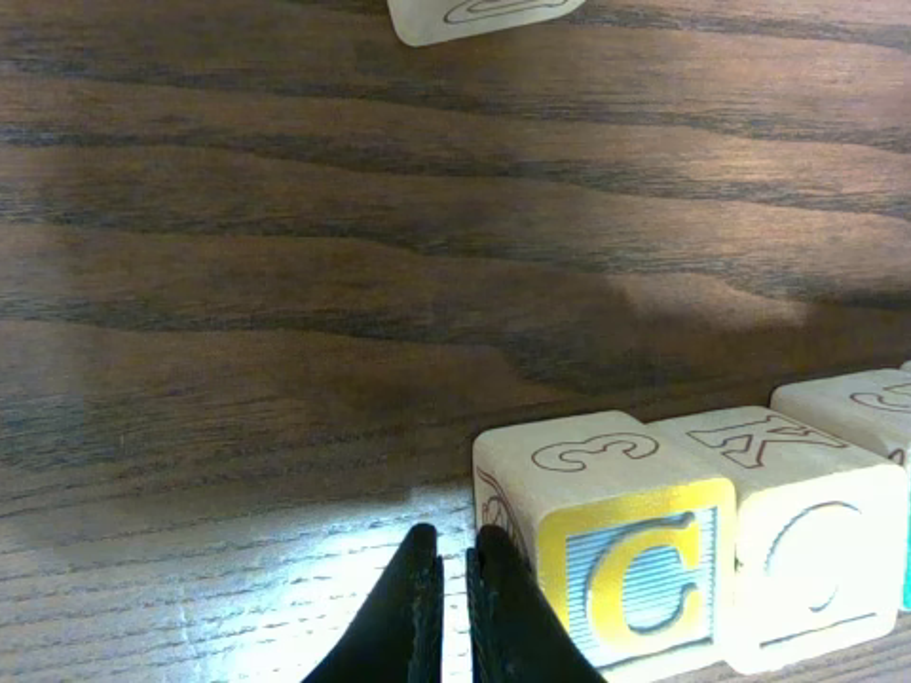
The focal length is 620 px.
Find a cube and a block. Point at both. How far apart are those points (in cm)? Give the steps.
Cube: pixel (820, 492), depth ≈ 8.9 cm
Block: pixel (610, 505), depth ≈ 8.3 cm
Difference in the image plane ≈ 3.3 cm
Depth difference = 8.9 - 8.3 = 0.6 cm
Distance = sqrt(difference in the image plane^2 + depth difference^2) = sqrt(3.3^2 + 0.6^2) = 3.4 cm
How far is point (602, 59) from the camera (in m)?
0.101
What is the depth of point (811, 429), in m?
0.105
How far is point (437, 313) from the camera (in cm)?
10.2
